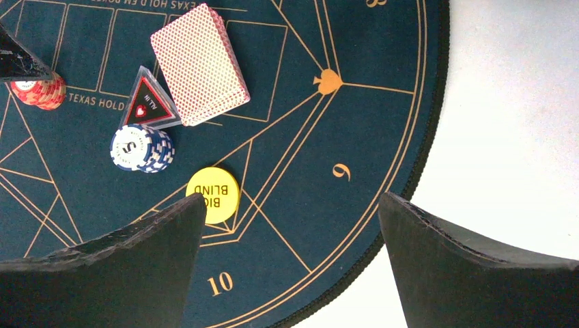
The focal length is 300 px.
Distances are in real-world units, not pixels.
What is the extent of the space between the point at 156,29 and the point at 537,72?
33.7cm

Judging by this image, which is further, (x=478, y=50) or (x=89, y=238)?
(x=89, y=238)

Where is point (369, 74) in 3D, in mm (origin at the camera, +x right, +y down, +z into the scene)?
(65, -75, 246)

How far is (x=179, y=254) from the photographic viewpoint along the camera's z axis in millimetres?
117

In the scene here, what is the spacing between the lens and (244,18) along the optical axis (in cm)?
27.3

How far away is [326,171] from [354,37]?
0.12m

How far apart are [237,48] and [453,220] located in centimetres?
23.7

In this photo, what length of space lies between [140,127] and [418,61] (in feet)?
0.79

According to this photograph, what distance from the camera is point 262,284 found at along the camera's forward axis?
0.25 metres

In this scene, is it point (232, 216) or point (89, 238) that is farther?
point (89, 238)

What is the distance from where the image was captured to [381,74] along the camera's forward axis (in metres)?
0.24

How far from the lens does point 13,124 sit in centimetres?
32.0

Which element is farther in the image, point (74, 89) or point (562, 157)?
point (74, 89)

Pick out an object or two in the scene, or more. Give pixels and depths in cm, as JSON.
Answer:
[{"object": "pink-red-backed card deck", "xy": [199, 65], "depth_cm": 26.1}, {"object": "triangular marker", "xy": [147, 102], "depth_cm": 27.7}]

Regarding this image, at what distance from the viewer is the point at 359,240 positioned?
23.8 centimetres

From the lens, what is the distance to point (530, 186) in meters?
0.22

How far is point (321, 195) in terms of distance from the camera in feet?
0.81

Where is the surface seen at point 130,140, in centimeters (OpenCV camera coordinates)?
(-13.8, -2.1, 25.1)
